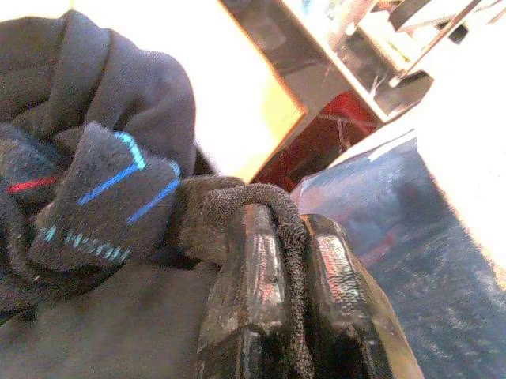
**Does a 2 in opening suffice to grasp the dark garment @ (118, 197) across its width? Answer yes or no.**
yes

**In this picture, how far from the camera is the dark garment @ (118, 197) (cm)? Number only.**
11.3

